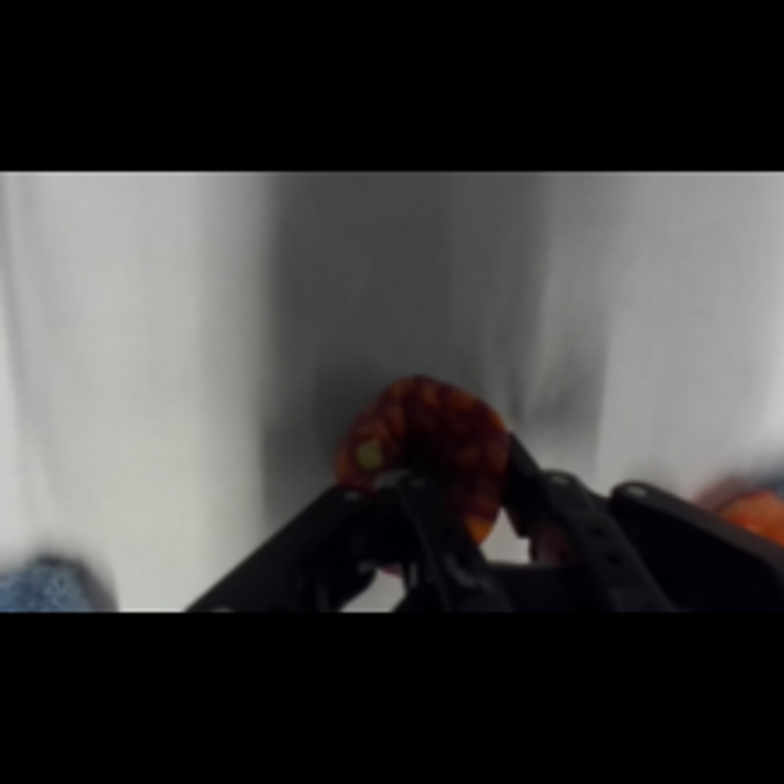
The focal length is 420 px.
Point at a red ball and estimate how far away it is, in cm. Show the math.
Pixel: (425, 446)
Edges: (360, 419), (502, 477)
Span in pixels = sqrt((502 - 360)^2 + (477 - 419)^2) = 153 px
True span: about 5.0 cm
Distance = focal length * true span / span in pixels = 420 * 5.0 / 153 = 13.7 cm
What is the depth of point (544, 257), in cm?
17.2
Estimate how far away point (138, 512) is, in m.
0.172
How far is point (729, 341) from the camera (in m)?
0.185
